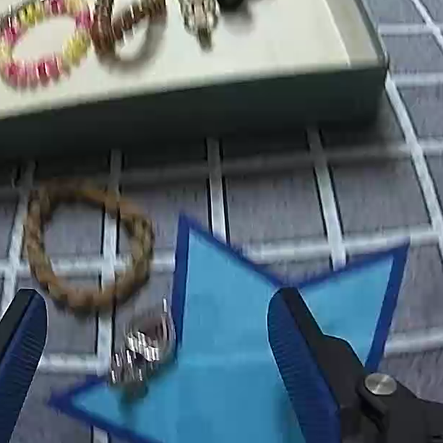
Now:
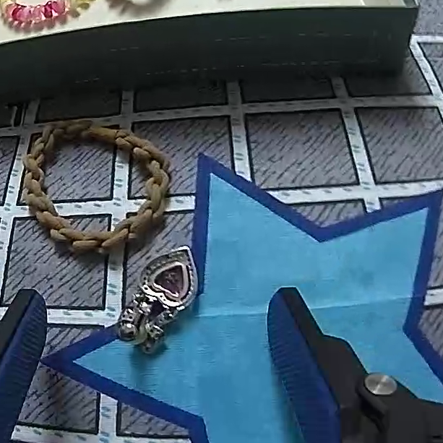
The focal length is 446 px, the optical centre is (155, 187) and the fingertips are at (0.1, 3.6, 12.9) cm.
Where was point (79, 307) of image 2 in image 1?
[75, 353]
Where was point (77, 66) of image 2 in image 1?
[70, 125]
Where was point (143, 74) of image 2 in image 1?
[130, 132]
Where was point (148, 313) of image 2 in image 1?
[133, 360]
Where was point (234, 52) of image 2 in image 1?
[214, 108]
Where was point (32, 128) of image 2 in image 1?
[30, 188]
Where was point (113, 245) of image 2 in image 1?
[102, 303]
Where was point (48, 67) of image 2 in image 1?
[43, 126]
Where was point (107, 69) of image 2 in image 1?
[97, 128]
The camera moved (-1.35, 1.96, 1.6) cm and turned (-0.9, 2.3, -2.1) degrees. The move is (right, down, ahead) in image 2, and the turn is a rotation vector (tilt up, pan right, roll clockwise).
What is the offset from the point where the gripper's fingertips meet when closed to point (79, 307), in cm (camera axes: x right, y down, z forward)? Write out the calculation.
Same point in image 1: (75, 353)
Lens distortion: too large to triangulate
Depth by eye ≈ 13.7 cm
Right of the camera = (x - centre x) × depth / focal length = (79 - 155) × 13.7 / 446 = -2.3 cm
Down from the camera = (y - centre y) × depth / focal length = (307 - 187) × 13.7 / 446 = 3.7 cm
From the fingertips = (right, down, depth) - fingertips = (-2.3, 3.7, 13.7) - (0.1, 3.6, 12.9) = (-2.4, 0.1, 0.8) cm
Would closing now pinch that exact spot? maybe
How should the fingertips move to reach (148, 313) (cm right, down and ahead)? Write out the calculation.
Same point in image 1: (133, 360)
Lens distortion: large, but it mostly cancels out here
With the camera's turn undone = (133, 360) rotated by (0.9, -2.3, 2.1) degrees = (109, 351)
Disparity in x = 109 - 148 = -39 px
Pixels from centre = 109 - 155 = -46 px
Depth = (focal length × move right - pixels from centre × move ahead) / disparity = (446 × (-1.35) - (-46) × 1.6) / (-39) = (-602.1 - (-73.6)) / (-39) = -528.5 / (-39) = 13.6 cm
Right of the camera = (x - centre x) × depth / focal length = (148 - 155) × 13.6 / 446 = -0.2 cm
Down from the camera = (y - centre y) × depth / focal length = (313 - 187) × 13.6 / 446 = 3.8 cm
From the fingertips = (right, down, depth) - fingertips = (-0.2, 3.8, 13.6) - (0.1, 3.6, 12.9) = (-0.3, 0.2, 0.7) cm
Would closing now pinch that exact spot? yes
